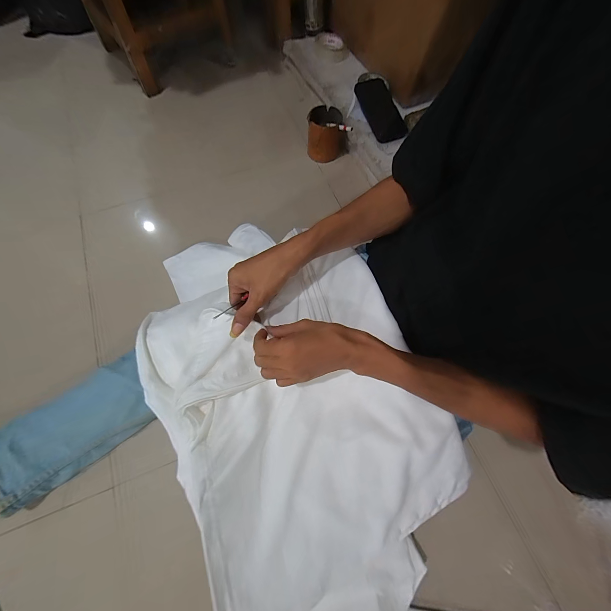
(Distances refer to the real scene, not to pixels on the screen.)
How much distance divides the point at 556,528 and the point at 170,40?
1460 mm

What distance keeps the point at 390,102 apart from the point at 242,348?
2.558ft

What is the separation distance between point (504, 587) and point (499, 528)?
0.073 metres

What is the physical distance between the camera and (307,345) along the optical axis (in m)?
0.310

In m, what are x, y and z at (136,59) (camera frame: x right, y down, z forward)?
(-0.458, -0.668, 0.727)

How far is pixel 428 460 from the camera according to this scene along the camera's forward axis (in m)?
0.350

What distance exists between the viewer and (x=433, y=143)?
0.620 meters

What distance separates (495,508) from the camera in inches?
18.30

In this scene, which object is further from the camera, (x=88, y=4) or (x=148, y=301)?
(x=88, y=4)

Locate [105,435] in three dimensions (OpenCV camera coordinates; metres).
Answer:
(-0.326, 0.212, 0.438)

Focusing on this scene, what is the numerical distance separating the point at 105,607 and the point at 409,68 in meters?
1.226

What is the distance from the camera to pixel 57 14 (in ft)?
2.722

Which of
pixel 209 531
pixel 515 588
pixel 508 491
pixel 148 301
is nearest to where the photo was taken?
pixel 209 531

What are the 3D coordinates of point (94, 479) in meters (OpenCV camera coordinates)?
(-0.360, 0.296, 0.457)

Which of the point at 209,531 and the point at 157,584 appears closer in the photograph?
the point at 209,531

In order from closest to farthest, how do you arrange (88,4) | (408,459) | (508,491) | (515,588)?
(408,459)
(515,588)
(508,491)
(88,4)

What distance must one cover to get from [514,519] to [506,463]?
0.084 m

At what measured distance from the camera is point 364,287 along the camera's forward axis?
0.407 meters

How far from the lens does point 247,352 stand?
39.0 centimetres

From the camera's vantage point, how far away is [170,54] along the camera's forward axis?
0.816m

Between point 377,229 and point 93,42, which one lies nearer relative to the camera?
point 377,229

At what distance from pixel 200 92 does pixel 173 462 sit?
1009 millimetres

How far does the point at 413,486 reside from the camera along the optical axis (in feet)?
1.132
